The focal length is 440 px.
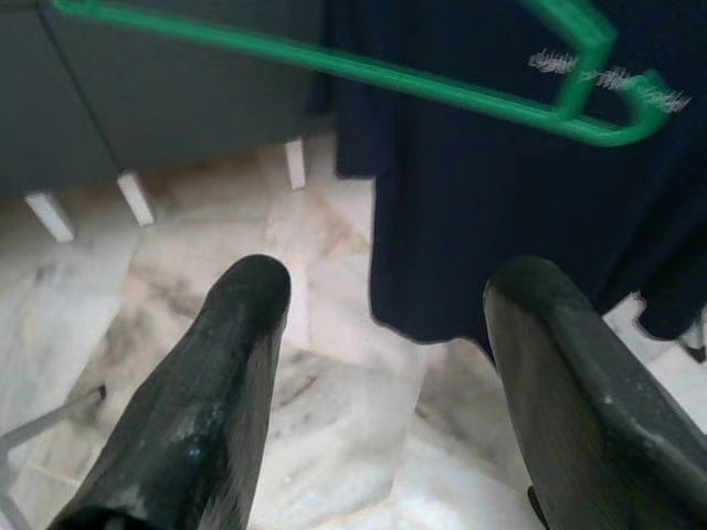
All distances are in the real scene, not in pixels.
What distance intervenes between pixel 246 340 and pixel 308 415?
77.7 centimetres

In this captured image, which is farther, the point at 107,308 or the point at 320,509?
the point at 107,308

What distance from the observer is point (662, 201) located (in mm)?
370

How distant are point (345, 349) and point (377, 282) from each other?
246 millimetres

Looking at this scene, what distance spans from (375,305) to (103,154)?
607 mm

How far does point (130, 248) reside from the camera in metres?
1.068

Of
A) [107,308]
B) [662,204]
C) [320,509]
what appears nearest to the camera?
[662,204]

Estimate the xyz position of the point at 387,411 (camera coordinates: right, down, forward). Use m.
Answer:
(0.062, 0.258, 0.804)

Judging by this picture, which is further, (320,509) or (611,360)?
(320,509)

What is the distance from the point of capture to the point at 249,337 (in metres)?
0.071

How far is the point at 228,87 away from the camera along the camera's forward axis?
2.738 ft

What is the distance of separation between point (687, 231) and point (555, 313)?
0.396 metres

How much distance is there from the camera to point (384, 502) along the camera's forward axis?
704 millimetres

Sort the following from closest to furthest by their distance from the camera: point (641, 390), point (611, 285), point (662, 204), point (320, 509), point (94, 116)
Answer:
point (641, 390)
point (662, 204)
point (611, 285)
point (320, 509)
point (94, 116)

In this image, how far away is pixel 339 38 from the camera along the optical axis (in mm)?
402

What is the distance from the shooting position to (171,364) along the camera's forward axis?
0.064 meters

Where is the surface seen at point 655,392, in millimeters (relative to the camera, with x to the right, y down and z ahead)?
(42, 17, 61)

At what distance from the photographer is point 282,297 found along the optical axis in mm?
93

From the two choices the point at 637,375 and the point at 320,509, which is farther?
the point at 320,509

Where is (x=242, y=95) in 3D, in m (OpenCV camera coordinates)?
(-0.213, -0.335, 0.854)

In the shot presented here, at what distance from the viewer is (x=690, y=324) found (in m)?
0.443

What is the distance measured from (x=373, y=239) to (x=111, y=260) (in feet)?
2.460

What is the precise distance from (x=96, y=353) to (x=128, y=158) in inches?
15.65
